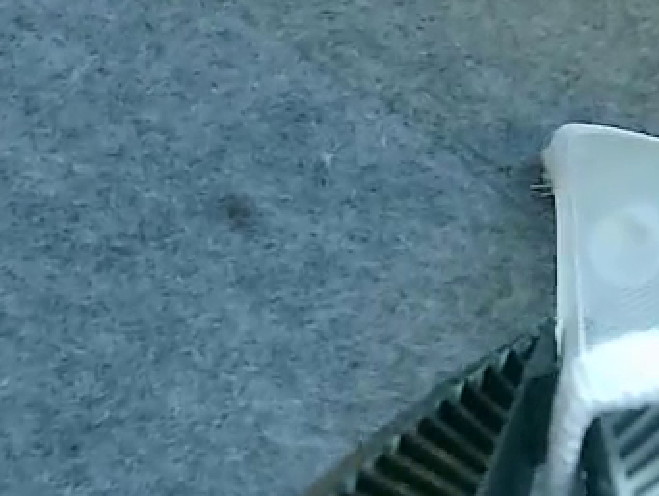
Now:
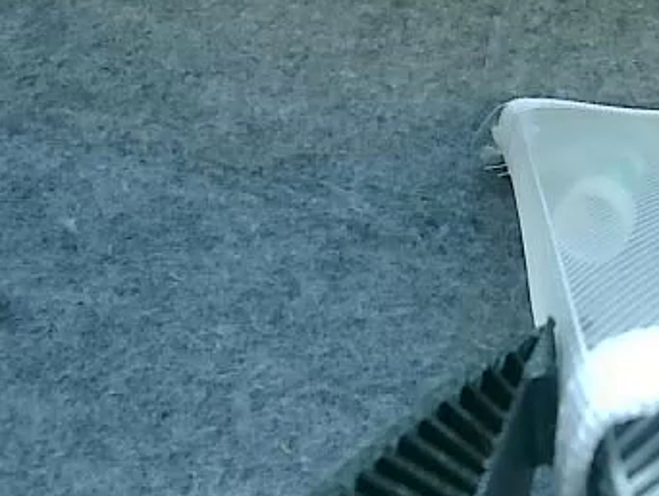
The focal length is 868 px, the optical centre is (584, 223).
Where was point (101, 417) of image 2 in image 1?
[298, 347]
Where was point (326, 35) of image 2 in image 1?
[600, 63]
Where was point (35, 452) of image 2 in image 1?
[231, 358]
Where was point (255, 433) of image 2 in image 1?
hidden
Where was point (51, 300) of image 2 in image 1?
[288, 222]
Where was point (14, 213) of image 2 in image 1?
[281, 130]
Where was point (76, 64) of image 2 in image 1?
[373, 15]
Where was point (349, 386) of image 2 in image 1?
hidden
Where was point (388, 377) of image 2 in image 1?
hidden
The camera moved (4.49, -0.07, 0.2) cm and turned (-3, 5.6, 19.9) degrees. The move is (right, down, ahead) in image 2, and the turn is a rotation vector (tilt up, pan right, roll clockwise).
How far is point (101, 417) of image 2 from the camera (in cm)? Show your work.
Same point in image 1: (298, 347)
Lens distortion: small
Without the rotation = (298, 347) rotated by (3, -5.6, -19.9) degrees = (259, 412)
Shift in x = 259 − 101 = 158 px
Pixels from centre = 259 − 584 = -325 px
Depth = (focal length × move right − pixels from centre × move ahead) ÷ shift = (868 × 4.49 − (-325) × 0.2) ÷ 158 = (3897.32 − (-65)) ÷ 158 = 3962.32 ÷ 158 = 25.1 cm
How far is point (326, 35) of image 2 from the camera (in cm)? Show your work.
Same point in image 1: (600, 63)
Lens distortion: small
Without the rotation = (600, 63) rotated by (3, -5.6, -19.9) degrees = (452, 34)
Shift in x = 452 − 326 = 126 px
Pixels from centre = 452 − 584 = -132 px
Depth = (focal length × move right − pixels from centre × move ahead) ÷ shift = (868 × 4.49 − (-132) × 0.2) ÷ 126 = (3897.32 − (-26.4)) ÷ 126 = 3923.72 ÷ 126 = 31.1 cm
